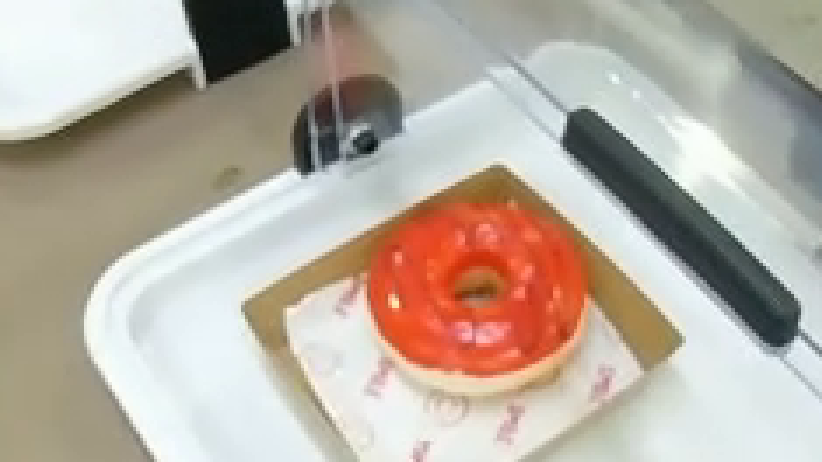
Prompt: What width must the gripper clear to close on the red-glazed donut seen at column 470, row 281 (centimetres)?
Response: about 9.1 cm

Prompt: What is the distance between the camera and the red-glazed donut seen at column 470, row 281 (centimetres)?
Response: about 53.9 cm

